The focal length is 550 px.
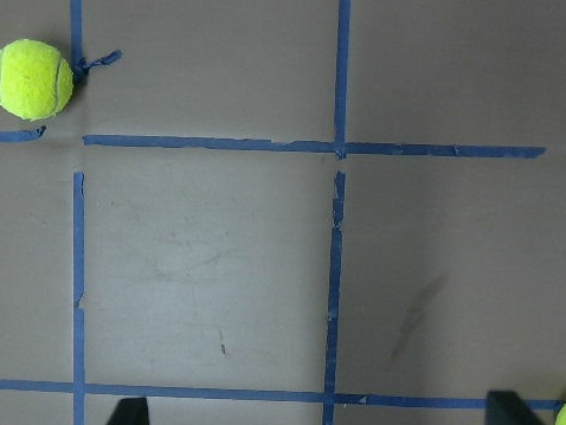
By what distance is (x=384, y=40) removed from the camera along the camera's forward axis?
48.8 cm

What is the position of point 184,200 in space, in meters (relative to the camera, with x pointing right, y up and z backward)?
(-0.092, 0.011, -0.506)

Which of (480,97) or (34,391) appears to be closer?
(480,97)

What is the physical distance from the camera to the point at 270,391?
0.53 meters

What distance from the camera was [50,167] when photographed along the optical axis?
1.646 ft

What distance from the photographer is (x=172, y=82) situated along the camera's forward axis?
49.2 centimetres

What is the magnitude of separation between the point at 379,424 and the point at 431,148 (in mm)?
268

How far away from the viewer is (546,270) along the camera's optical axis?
20.22 inches

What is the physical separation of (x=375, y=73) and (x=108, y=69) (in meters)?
0.24

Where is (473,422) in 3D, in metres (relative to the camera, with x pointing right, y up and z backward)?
(0.183, -0.202, -0.532)

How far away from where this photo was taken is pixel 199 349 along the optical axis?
0.52 metres

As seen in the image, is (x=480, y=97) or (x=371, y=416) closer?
(x=480, y=97)

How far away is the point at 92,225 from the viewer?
0.51m

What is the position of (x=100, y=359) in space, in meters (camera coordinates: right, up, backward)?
(-0.176, -0.141, -0.524)

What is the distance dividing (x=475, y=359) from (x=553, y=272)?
0.11 m

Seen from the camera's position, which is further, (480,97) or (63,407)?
(63,407)

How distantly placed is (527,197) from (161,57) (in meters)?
0.36

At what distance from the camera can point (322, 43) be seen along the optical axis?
0.49m

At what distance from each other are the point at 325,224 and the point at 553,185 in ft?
0.69

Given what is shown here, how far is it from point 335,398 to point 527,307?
7.87 inches

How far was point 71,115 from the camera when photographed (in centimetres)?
49.6
